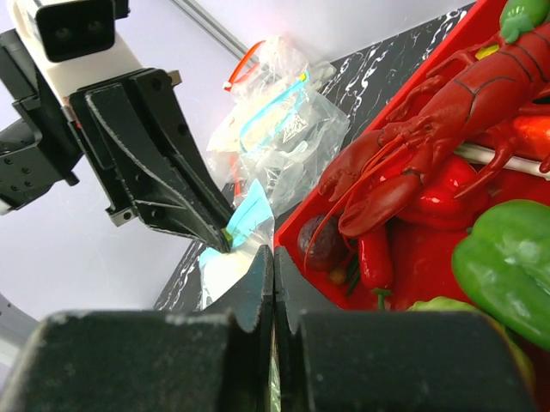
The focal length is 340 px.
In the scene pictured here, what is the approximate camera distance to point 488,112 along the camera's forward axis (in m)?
0.257

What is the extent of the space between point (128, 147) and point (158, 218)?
2.42 inches

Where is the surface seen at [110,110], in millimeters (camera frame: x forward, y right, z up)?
(198, -100, 59)

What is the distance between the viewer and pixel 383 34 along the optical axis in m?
0.615

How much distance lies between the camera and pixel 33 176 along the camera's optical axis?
0.957 feet

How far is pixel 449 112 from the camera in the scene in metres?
0.264

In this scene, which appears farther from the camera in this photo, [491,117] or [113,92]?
[491,117]

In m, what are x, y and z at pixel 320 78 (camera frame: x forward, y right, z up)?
(0.723, 0.090, 0.283)

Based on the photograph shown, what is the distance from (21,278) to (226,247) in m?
0.784

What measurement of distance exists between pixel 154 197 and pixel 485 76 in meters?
0.263

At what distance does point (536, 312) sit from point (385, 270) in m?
0.143

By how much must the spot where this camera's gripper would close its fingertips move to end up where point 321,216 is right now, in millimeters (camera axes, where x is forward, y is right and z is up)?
(213, 48, 12)

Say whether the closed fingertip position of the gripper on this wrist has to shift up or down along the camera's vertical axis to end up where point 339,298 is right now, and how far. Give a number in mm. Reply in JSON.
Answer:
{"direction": "down", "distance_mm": 76}

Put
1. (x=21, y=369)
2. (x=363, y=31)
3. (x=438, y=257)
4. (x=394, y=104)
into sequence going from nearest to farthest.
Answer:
(x=21, y=369) → (x=438, y=257) → (x=394, y=104) → (x=363, y=31)

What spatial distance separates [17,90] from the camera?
0.253 metres

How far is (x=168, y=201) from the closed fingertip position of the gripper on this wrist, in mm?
106

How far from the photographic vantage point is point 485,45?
11.97 inches

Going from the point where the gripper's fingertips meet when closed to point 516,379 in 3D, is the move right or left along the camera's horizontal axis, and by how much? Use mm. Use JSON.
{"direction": "right", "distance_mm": 23}

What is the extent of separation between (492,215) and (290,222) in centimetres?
21.9

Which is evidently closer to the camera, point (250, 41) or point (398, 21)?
point (398, 21)

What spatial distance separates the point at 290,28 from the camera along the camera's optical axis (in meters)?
0.728

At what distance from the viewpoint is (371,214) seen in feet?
0.954

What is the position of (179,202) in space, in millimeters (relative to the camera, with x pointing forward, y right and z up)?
(213, -63, 5)

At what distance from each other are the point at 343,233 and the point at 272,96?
1.613ft

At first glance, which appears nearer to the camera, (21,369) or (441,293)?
(21,369)

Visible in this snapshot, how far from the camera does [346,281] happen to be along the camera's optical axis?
37.2cm

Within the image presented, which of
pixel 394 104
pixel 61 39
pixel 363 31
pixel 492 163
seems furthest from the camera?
pixel 363 31
